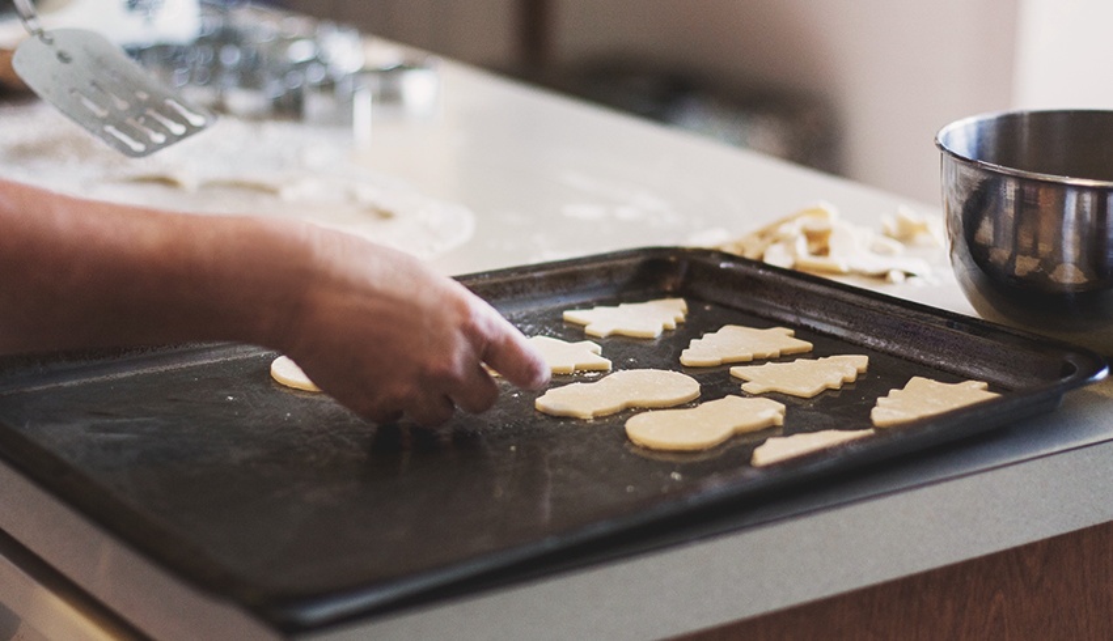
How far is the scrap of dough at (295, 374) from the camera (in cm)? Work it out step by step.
Endpoints: (279, 356), (316, 392)
Actual size ≈ 2.7 cm
Apparent size = √((316 − 279)² + (392 − 356)²) = 52 px
Focal length ≈ 2800 px
Distance = focal length × actual size ÷ apparent size = 2800 × 2.7 ÷ 52 = 145.4 cm
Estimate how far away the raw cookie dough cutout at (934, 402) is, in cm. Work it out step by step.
Endpoints: (870, 416), (987, 385)
Actual size ≈ 6.3 cm
Apparent size = √((987 − 870)² + (416 − 385)²) = 121 px
Distance = focal length × actual size ÷ apparent size = 2800 × 6.3 ÷ 121 = 145.8 cm
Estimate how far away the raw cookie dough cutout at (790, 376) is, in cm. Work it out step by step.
Endpoints: (730, 374), (869, 362)
Actual size ≈ 7.4 cm
Apparent size = √((869 − 730)² + (374 − 362)²) = 140 px
Distance = focal length × actual size ÷ apparent size = 2800 × 7.4 ÷ 140 = 148.0 cm
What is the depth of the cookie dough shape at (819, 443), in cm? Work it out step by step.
Endpoints: (750, 462), (873, 429)
Actual size ≈ 6.3 cm
Apparent size = √((873 − 750)² + (462 − 429)²) = 127 px
Distance = focal length × actual size ÷ apparent size = 2800 × 6.3 ÷ 127 = 138.9 cm
